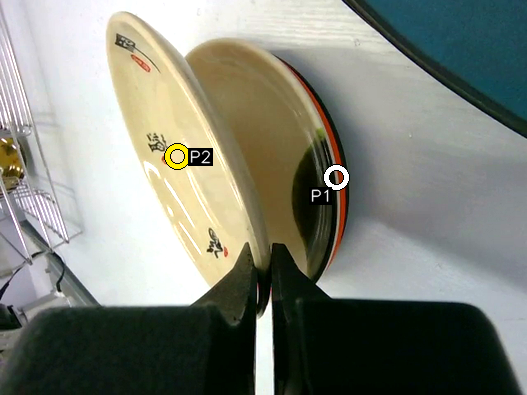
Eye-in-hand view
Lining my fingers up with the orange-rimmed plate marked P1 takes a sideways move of 0.031 metres right.
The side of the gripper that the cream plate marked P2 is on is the left.
